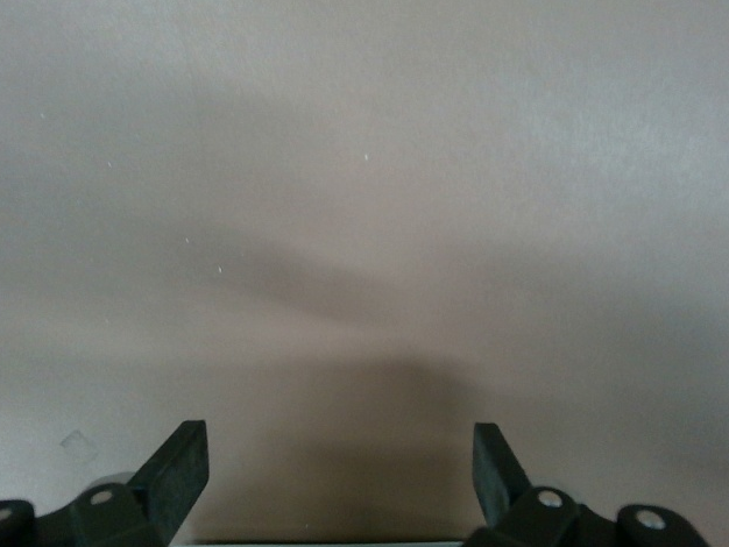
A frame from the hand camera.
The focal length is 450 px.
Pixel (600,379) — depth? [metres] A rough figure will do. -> about 0.28 m
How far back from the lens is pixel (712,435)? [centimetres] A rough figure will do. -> about 29 cm
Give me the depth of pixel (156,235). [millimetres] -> about 267 mm
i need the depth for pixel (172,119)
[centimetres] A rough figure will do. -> about 25 cm
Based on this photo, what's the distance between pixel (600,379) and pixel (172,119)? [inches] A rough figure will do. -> about 12 in
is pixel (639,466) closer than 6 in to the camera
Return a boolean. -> false
